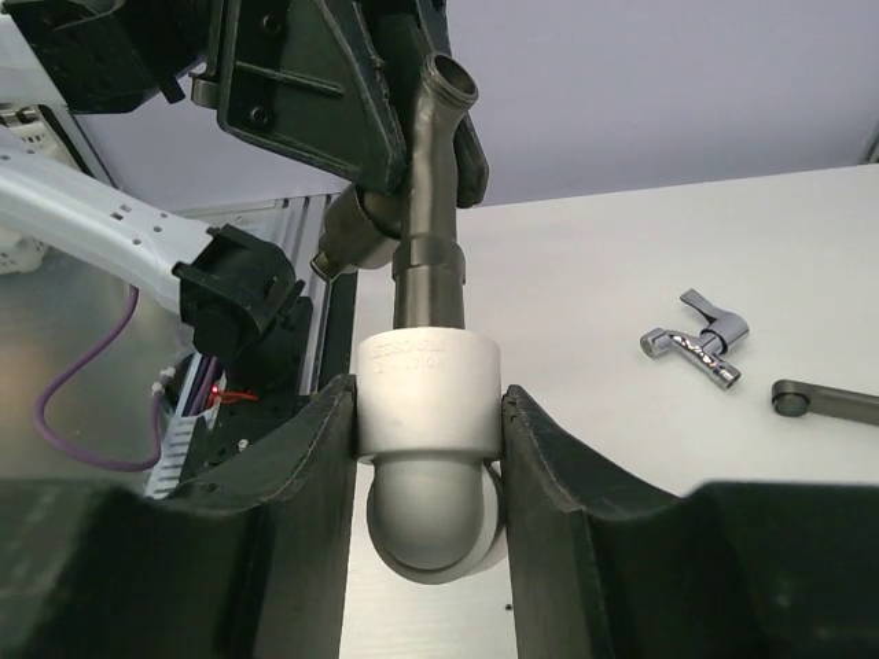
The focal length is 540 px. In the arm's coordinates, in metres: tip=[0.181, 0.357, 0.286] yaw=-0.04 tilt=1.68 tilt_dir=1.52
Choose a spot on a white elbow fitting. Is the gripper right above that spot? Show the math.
White elbow fitting: at (429, 380)
Where the gripper would land: (431, 393)
Gap right in the picture ~ 0.002 m
Gap up in the picture ~ -0.013 m (measured in the arm's xy plane; from this camera angle, the point appears above the landing spot)
Picture right, in the arm's axes = (cos(yaw), sin(yaw)) = (cos(-0.04), sin(-0.04)) = (0.999, -0.040)
Picture up, in the arm's axes = (-sin(yaw), cos(yaw)) = (0.040, 0.999)
Move = gap right * picture right + gap up * picture up = 0.002 * (0.999, -0.040) + (-0.013) * (0.040, 0.999) = (0.001, -0.013) m
Goal = tip + move = (0.181, 0.357) + (0.001, -0.013) = (0.182, 0.344) m
Length of the move = sqrt(0.001**2 + (-0.013)**2) = 0.013 m
Lined up (within 0.02 m)? 0.013 < 0.02, so yes
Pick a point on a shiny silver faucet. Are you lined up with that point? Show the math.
Shiny silver faucet: at (703, 349)
Where the gripper would land: (431, 393)
Gap right in the picture ~ 0.213 m
Gap up in the picture ~ 0.228 m
Picture right, in the arm's axes = (cos(yaw), sin(yaw)) = (cos(-0.04), sin(-0.04)) = (0.999, -0.040)
Picture up, in the arm's axes = (-sin(yaw), cos(yaw)) = (0.040, 0.999)
Move = gap right * picture right + gap up * picture up = 0.213 * (0.999, -0.040) + 0.228 * (0.040, 0.999) = (0.222, 0.219) m
Goal = tip + move = (0.181, 0.357) + (0.222, 0.219) = (0.403, 0.576) m
Length of the move = sqrt(0.222**2 + 0.219**2) = 0.312 m
Lined up (within 0.02 m)? 0.312 >= 0.02, so no
